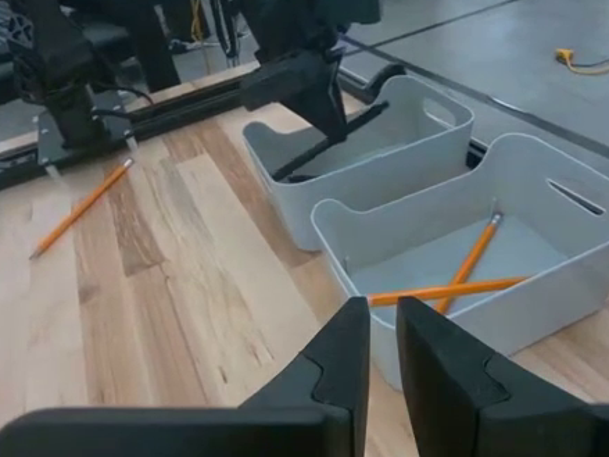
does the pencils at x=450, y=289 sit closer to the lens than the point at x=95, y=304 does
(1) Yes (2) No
(1) Yes
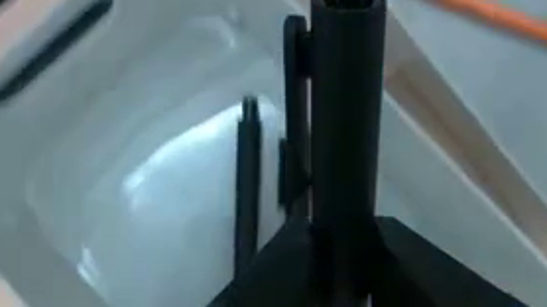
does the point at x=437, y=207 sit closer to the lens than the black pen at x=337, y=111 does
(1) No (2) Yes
(1) No
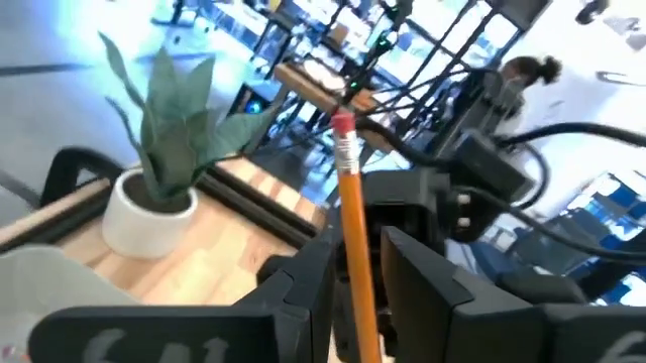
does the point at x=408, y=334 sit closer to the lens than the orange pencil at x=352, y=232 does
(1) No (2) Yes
(2) Yes
